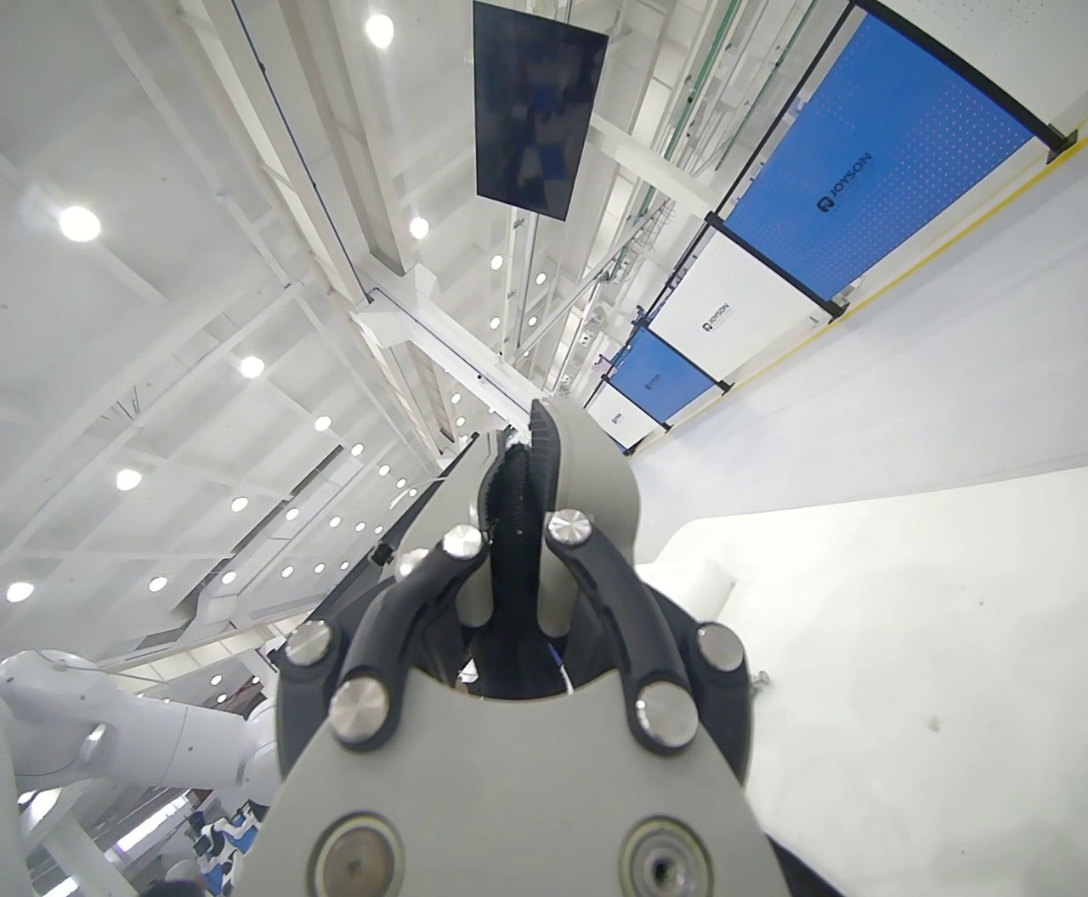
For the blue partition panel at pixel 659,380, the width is 30.4 inches.
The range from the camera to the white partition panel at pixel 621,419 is 173.2 inches.
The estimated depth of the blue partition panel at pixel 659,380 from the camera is 150.9 inches.
